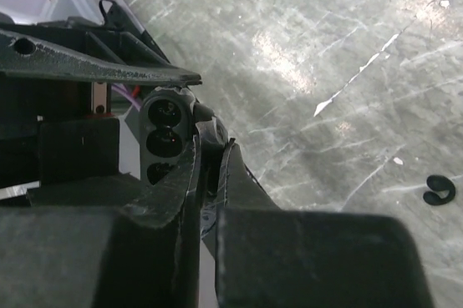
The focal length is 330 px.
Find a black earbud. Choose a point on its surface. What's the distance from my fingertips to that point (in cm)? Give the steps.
Where the fingertips would meet: at (214, 149), depth ≈ 14.9 cm
Black earbud: at (438, 183), depth ≈ 27.7 cm
Ahead = object depth − fingertip depth = 27.7 − 14.9 = 12.8 cm
Right of the fingertips ≈ 18.6 cm
Down from the fingertips ≈ 4.5 cm
Distance = √(ahead² + right² + down²) = √(12.8² + 18.6² + 4.5²) = 23.0 cm
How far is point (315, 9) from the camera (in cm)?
34.4
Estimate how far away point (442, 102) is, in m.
0.280
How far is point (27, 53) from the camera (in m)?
0.157
